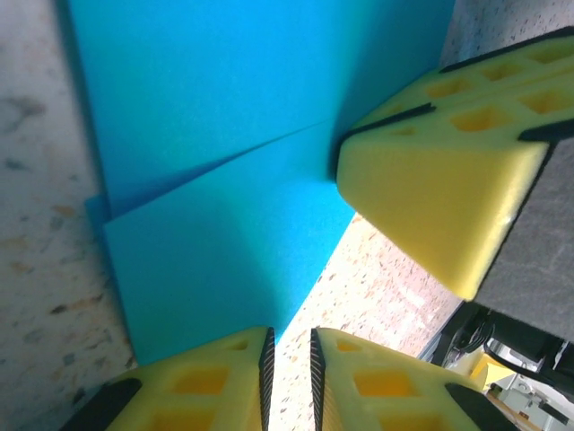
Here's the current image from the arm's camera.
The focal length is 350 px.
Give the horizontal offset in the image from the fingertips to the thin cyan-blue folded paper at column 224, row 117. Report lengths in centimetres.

1.1 centimetres to the left

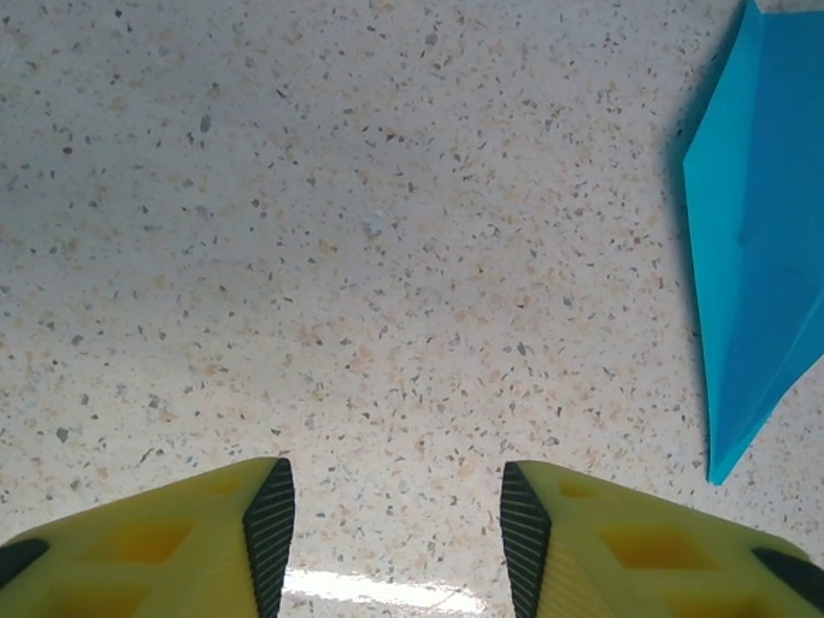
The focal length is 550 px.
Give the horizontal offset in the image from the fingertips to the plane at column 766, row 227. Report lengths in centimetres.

15.8 centimetres to the right

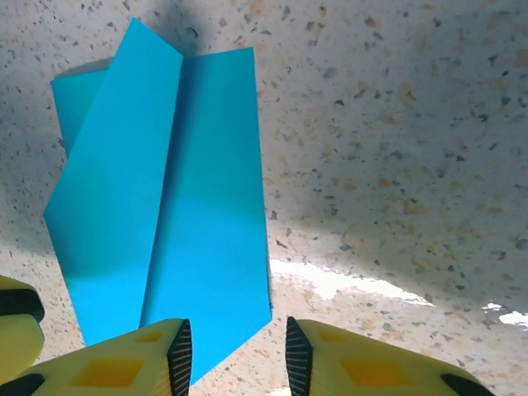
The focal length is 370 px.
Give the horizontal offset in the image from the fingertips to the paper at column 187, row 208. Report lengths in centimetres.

1.9 centimetres to the left

